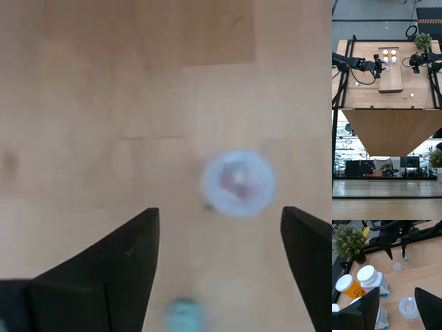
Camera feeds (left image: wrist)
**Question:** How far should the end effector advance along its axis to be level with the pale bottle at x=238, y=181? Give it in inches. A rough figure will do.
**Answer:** 3

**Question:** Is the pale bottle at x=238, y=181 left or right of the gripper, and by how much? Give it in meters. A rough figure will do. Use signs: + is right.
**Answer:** 0.02

